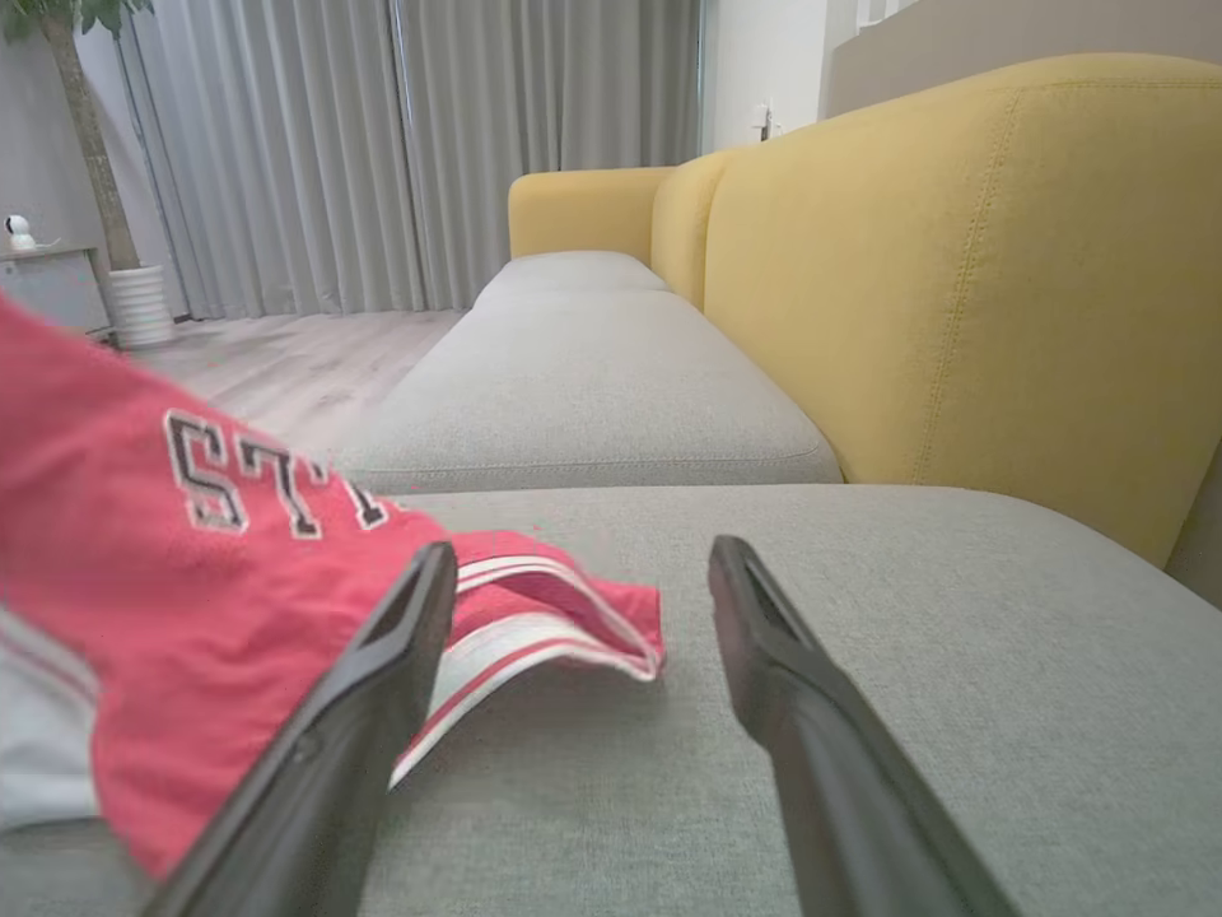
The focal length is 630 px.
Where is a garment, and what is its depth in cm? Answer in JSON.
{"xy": [197, 562], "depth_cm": 24.8}
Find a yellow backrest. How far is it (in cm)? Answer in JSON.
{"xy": [996, 250], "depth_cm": 48.9}
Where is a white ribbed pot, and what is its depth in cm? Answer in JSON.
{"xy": [141, 316], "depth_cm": 294.1}
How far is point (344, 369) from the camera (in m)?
2.436
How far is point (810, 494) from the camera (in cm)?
46.1
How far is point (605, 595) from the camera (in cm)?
26.5
